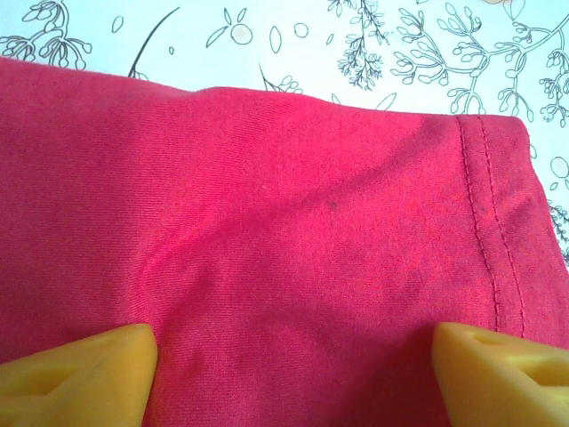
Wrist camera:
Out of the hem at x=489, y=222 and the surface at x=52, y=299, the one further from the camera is the hem at x=489, y=222.
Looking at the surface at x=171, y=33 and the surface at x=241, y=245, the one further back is the surface at x=171, y=33.
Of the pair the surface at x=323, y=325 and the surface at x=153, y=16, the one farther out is the surface at x=153, y=16.
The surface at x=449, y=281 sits 103 millimetres from the camera.
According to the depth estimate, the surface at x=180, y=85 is 115 millimetres from the camera.
